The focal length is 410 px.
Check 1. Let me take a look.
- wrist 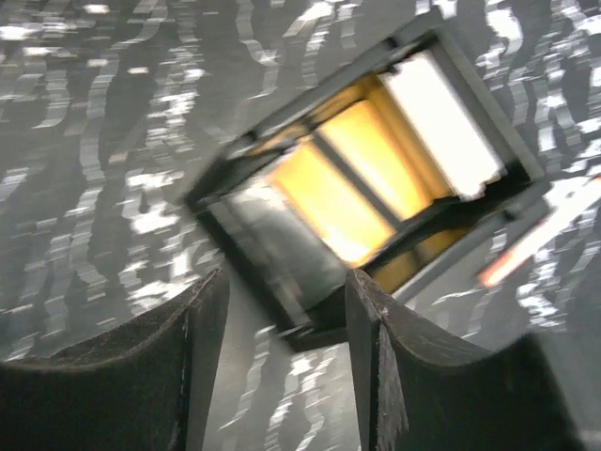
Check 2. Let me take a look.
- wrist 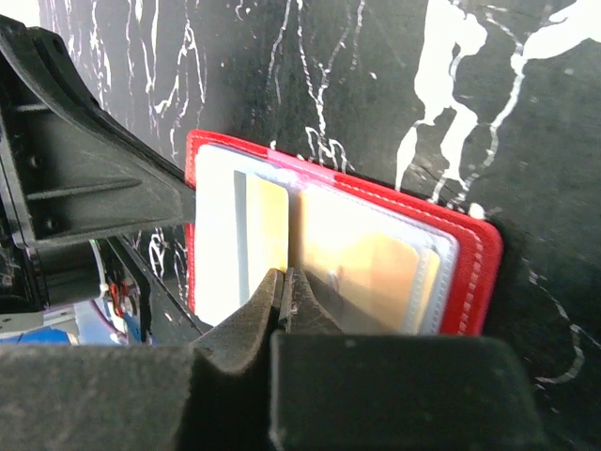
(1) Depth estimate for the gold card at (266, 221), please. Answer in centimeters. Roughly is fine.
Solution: 16cm
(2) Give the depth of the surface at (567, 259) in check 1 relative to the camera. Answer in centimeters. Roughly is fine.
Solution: 31cm
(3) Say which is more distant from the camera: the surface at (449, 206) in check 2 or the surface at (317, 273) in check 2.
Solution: the surface at (317, 273) in check 2
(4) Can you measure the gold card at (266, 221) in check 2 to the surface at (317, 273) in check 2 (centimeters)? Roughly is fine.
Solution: 3cm
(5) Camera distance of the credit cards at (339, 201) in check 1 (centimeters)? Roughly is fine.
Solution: 28cm
